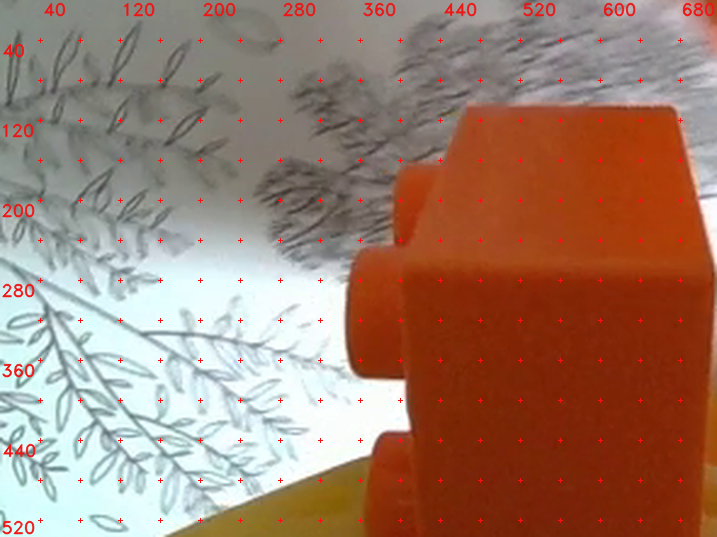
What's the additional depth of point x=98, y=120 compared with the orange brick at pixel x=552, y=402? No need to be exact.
Roughly 81 mm.
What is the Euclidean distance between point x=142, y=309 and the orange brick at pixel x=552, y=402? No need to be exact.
Roughly 102 mm.
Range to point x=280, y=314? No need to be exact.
Roughly 150 mm.
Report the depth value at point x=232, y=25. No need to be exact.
Roughly 134 mm.
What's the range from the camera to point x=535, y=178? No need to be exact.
Roughly 68 mm.
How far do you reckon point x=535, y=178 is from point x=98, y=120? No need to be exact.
Roughly 89 mm.
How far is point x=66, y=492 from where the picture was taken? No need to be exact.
Roughly 164 mm.
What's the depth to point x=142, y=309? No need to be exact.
Roughly 151 mm.
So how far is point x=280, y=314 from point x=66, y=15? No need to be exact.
Roughly 53 mm.
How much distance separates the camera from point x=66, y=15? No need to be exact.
Roughly 135 mm.
